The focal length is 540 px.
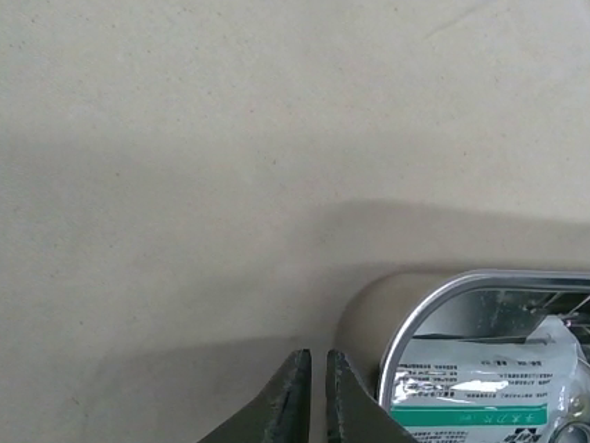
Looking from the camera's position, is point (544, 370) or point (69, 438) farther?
point (544, 370)

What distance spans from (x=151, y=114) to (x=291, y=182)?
0.141 feet

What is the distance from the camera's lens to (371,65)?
0.171 meters

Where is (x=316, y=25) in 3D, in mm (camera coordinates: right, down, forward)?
(7, -57, 164)

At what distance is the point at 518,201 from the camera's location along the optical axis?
19.3 centimetres

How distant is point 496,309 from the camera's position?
0.176 meters

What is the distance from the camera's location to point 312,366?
0.126 m

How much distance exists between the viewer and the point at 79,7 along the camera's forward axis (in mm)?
145

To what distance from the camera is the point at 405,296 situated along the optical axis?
163 mm

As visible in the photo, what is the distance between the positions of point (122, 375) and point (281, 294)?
0.167 feet

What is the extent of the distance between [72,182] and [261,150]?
0.051 metres

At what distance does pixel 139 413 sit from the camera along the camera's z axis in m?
0.156

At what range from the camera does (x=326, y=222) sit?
0.169 meters

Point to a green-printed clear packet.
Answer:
(482, 396)

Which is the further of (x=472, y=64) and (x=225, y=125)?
(x=472, y=64)

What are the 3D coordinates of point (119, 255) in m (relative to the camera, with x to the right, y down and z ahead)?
(-0.047, 0.009, 0.151)

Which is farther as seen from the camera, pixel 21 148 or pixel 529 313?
pixel 529 313

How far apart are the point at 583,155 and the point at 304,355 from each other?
0.141 meters
